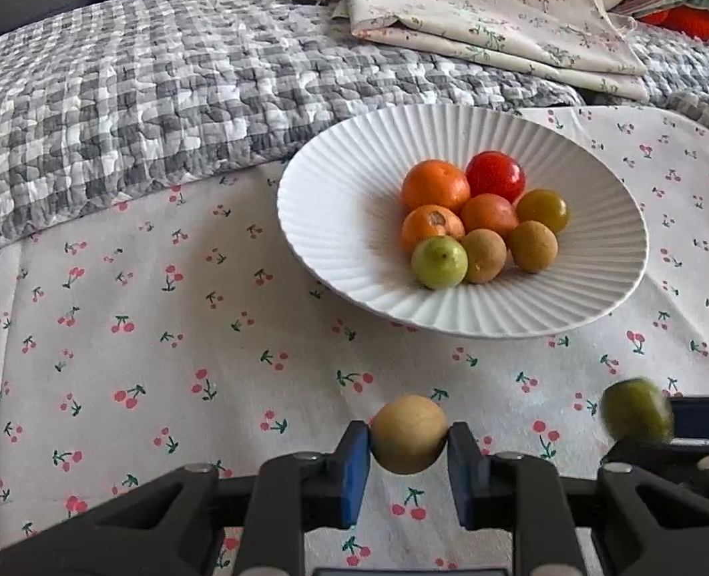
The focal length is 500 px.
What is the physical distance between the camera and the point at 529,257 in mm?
260

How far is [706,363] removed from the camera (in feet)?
0.777

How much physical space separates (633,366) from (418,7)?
1.372 ft

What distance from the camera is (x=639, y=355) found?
0.797 feet

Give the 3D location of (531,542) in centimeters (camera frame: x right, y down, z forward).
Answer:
(2.6, 3.9, 6.5)

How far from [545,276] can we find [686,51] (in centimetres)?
50.5

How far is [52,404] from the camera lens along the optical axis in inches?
9.05

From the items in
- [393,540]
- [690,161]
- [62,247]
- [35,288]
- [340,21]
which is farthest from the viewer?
[340,21]

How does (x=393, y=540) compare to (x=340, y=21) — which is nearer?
(x=393, y=540)

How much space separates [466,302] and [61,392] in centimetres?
22.3

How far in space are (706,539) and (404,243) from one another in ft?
0.757

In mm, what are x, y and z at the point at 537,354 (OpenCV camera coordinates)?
(96, 35, 250)

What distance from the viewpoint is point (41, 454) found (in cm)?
21.0

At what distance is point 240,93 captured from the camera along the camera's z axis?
35.7cm

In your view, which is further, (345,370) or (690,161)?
(690,161)

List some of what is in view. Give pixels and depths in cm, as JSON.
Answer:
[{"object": "green fruit", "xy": [637, 410], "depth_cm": 16.2}, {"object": "white ribbed plate", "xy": [350, 242], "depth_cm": 27.6}]

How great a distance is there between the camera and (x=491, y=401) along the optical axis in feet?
0.756

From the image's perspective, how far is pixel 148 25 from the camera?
0.486m
